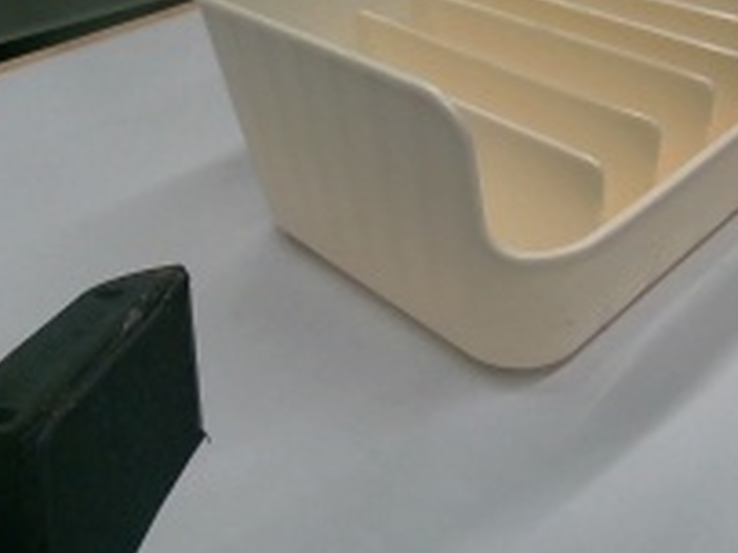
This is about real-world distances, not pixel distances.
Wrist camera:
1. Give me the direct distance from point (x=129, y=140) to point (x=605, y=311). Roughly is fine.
23 cm.
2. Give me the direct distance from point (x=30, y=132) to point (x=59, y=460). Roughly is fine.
34 cm.
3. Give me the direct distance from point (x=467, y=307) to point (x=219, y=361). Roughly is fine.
8 cm.
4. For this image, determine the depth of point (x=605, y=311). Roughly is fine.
23 cm.
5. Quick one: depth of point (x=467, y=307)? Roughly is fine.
22 cm.
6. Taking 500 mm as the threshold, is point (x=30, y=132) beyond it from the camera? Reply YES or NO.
NO.
